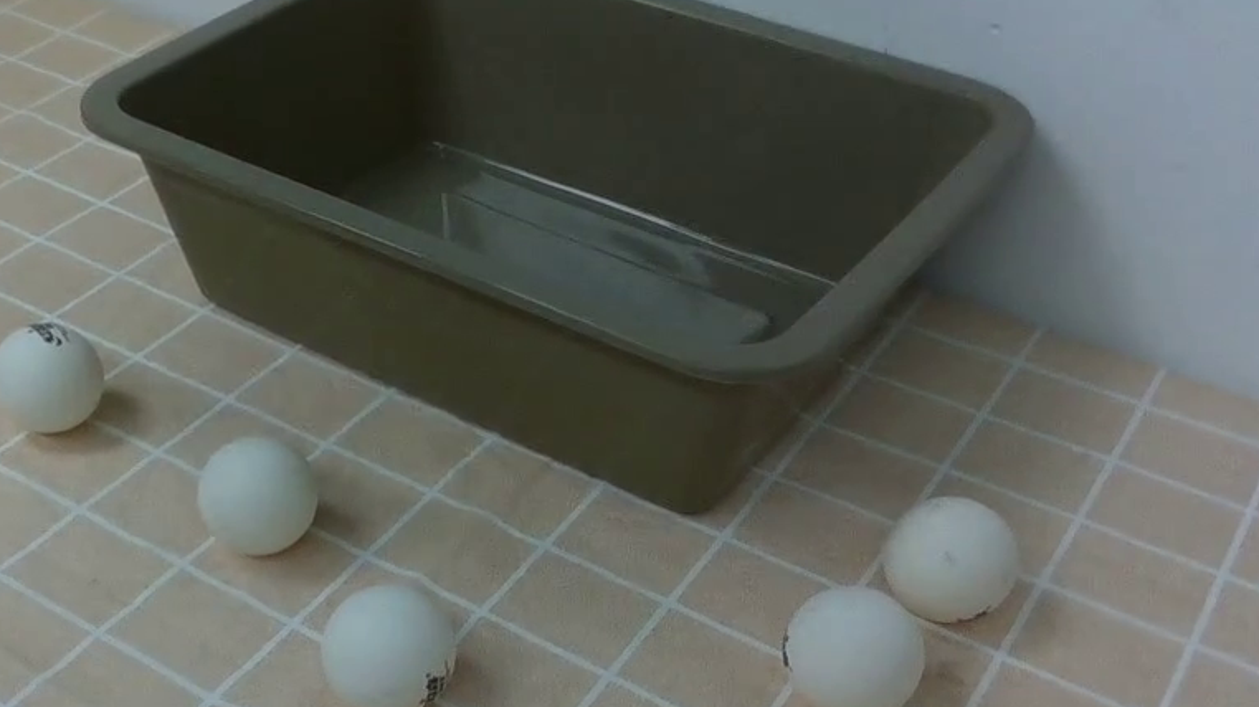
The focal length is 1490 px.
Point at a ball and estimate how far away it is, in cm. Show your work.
Pixel: (853, 638)
Edge pixels: (804, 603), (904, 703)
Size in the image = √((904 - 804)² + (703 - 603)²) = 141 px
Actual size ≈ 4.0 cm
Distance from the camera = focal length · actual size / size in the image = 1490 · 4.0 / 141 = 42.3 cm
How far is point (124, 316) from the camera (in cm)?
61.2
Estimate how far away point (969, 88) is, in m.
0.56
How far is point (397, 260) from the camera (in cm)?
50.3
